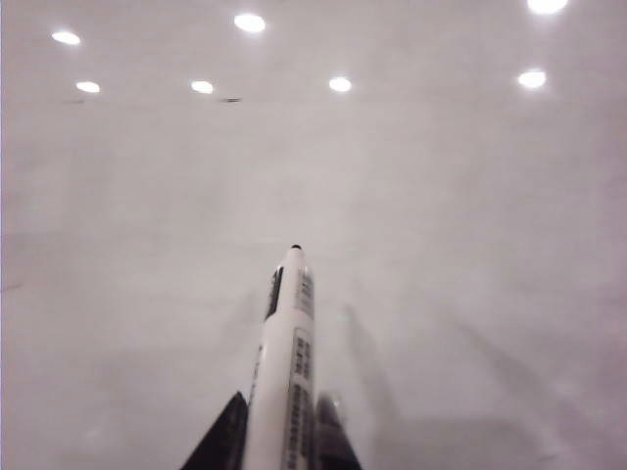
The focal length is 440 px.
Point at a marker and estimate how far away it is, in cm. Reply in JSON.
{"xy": [279, 430], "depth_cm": 8.5}
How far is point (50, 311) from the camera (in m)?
0.360
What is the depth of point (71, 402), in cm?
35.6
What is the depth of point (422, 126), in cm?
24.0
